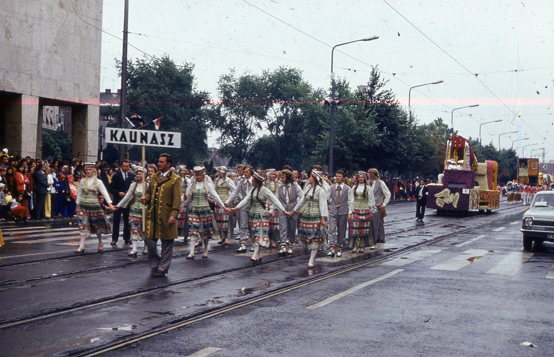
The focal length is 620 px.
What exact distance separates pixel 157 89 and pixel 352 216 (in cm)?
4672

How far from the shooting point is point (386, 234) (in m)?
17.7

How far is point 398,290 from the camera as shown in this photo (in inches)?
336

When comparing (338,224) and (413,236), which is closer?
(338,224)

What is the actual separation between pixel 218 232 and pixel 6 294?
5.48m

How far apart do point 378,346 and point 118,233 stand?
8487mm

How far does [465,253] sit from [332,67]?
68.9 feet

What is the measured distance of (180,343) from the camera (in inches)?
219

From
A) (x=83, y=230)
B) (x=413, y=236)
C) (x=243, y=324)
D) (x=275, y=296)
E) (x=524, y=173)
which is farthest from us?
(x=524, y=173)

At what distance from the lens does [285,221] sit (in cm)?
1284

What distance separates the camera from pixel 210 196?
12336 millimetres

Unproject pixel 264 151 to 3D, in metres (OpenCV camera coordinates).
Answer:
(-1.45, -3.06, 71.19)

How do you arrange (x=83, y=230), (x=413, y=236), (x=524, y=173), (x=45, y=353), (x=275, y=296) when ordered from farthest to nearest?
(x=524, y=173), (x=413, y=236), (x=83, y=230), (x=275, y=296), (x=45, y=353)

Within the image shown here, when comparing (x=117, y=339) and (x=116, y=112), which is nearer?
(x=117, y=339)

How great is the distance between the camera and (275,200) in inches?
436

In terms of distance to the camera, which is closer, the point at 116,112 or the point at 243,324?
the point at 243,324

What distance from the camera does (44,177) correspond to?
18109mm

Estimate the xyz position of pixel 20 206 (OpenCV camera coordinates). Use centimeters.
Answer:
(-707, 77, 1712)

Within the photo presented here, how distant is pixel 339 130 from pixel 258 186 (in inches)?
1162

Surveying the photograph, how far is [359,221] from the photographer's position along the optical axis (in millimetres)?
13016

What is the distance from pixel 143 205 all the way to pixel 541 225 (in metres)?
8.91

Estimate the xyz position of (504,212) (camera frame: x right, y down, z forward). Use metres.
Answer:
(12.72, 1.90, 34.69)

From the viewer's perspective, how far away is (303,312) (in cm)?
702
